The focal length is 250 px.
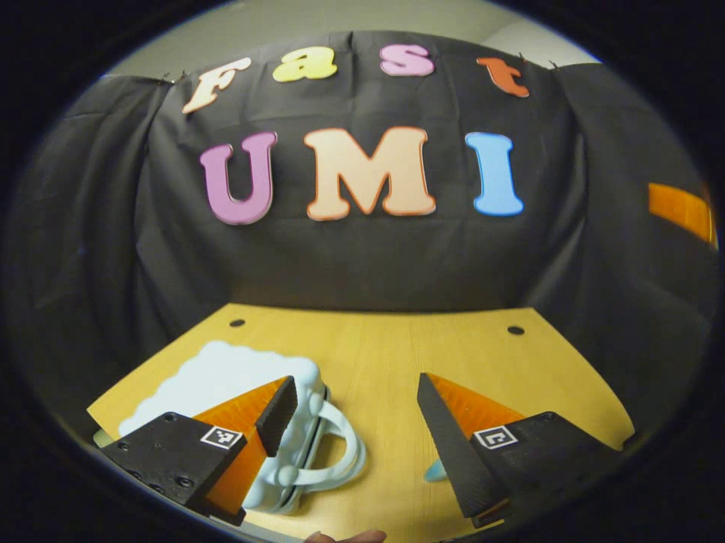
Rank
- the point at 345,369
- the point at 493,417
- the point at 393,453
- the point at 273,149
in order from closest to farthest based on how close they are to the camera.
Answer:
the point at 493,417, the point at 393,453, the point at 345,369, the point at 273,149

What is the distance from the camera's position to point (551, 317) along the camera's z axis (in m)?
0.667

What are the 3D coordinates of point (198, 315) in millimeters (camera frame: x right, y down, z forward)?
(-686, 207, 832)

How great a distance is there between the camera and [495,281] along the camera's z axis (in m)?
0.670

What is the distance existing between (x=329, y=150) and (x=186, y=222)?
0.576 meters

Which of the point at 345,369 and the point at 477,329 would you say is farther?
the point at 477,329

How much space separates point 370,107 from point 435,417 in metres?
0.741

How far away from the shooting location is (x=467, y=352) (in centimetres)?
49.7

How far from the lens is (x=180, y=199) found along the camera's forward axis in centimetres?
65.2

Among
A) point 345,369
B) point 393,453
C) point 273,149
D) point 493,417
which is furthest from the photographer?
point 273,149

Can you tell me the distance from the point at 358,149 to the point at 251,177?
0.324m

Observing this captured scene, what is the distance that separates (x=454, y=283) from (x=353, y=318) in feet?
1.065

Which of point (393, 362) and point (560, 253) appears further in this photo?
point (560, 253)

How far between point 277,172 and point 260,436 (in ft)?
2.280

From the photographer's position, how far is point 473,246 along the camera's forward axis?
0.642 metres

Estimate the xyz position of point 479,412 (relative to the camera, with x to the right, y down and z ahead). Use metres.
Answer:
(0.055, 0.075, 0.085)

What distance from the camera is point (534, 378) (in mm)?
366

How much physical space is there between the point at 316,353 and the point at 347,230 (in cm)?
37.6

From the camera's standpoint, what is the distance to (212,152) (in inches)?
22.83

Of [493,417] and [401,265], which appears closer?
[493,417]

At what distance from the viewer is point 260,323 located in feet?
2.198

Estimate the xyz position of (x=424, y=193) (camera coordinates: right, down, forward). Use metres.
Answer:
(0.165, -0.238, 0.602)

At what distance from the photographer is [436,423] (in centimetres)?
9.4
